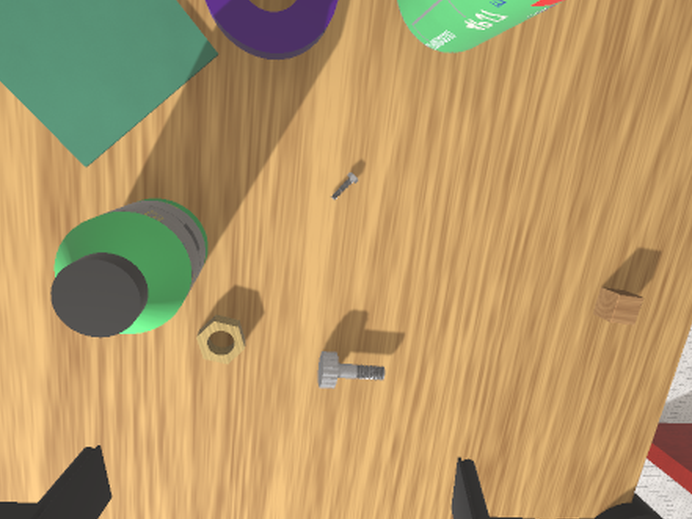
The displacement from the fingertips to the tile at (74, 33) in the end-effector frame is five inches to the left, six inches up and six inches forward.
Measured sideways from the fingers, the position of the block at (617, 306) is eight inches to the right.
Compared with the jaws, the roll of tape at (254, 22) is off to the left.
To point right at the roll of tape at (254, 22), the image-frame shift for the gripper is up.
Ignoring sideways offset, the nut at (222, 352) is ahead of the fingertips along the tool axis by six inches.
